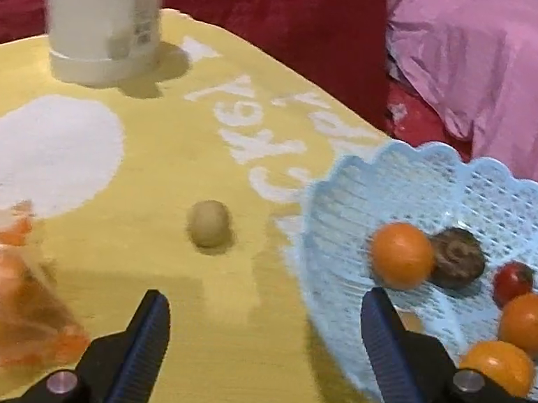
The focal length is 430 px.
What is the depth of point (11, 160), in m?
0.290
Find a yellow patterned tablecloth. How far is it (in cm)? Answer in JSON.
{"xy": [200, 355], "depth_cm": 20.3}
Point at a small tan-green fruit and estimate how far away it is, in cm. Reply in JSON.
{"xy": [208, 223], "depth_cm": 25.1}
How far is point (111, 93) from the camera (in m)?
0.373
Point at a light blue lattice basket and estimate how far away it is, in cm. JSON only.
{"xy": [500, 202], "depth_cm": 27.5}
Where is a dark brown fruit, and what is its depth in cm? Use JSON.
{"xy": [456, 258], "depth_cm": 24.3}
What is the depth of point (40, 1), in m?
0.725
